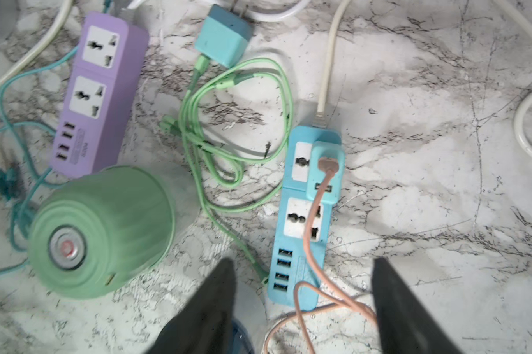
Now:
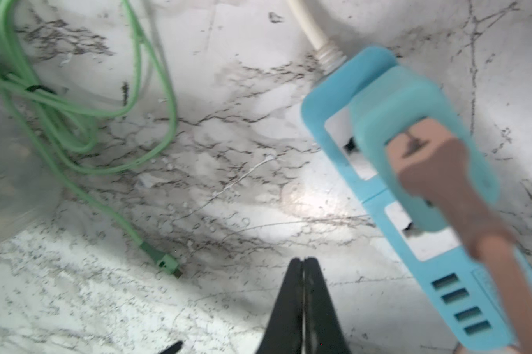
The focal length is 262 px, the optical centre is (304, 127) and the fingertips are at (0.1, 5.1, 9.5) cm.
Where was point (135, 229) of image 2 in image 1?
[249, 249]
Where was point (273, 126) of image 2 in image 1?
[365, 172]
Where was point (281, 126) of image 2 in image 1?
[370, 172]
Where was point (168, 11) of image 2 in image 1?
[307, 103]
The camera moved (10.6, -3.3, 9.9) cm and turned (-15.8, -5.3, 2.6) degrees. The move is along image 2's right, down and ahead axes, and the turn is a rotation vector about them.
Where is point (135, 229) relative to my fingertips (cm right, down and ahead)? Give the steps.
Match in image 1: (249, 249)
Lens distortion: small
Without the rotation = (249, 249) rotated by (15.8, 5.3, -2.6) degrees = (281, 170)
Shift in x = 281 − 135 = 146 px
Pixels from centre = 281 − 304 = -23 px
Depth = (focal length × move right − pixels from centre × move ahead) ÷ shift = (262 × 10.6 − (-23) × 9.9) ÷ 146 = (2777.2 − (-227.7)) ÷ 146 = 3004.9 ÷ 146 = 20.6 cm
Right of the camera ≈ -13.3 cm
Down from the camera ≈ 7.5 cm
From the fingertips = (right, down, depth) − fingertips = (-13.3, 7.5, 20.6) − (0.1, 5.1, 9.5) = (-13.4, 2.4, 11.1) cm
If I closed now, would that point be between the fingertips? no
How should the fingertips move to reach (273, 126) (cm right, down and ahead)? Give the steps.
Match in image 1: (365, 172)
Lens distortion: small
Without the rotation = (365, 172) rotated by (15.8, 5.3, -2.6) degrees = (391, 96)
Shift in x = 391 − 273 = 118 px
Pixels from centre = 391 − 304 = 87 px
Depth = (focal length × move right − pixels from centre × move ahead) ÷ shift = (262 × 10.6 − 87 × 9.9) ÷ 118 = (2777.2 − 861.3) ÷ 118 = 1915.9 ÷ 118 = 16.2 cm
Right of the camera = (x − centre x) × depth ÷ focal length = (273 − 304) × 16.2 ÷ 262 = -1.9 cm
Down from the camera = (y − centre y) × depth ÷ focal length = (126 − 127) × 16.2 ÷ 262 = -0.1 cm
From the fingertips = (right, down, depth) − fingertips = (-1.9, -0.1, 16.2) − (0.1, 5.1, 9.5) = (-2.0, -5.2, 6.7) cm
If I closed now, would that point be between the fingertips? no
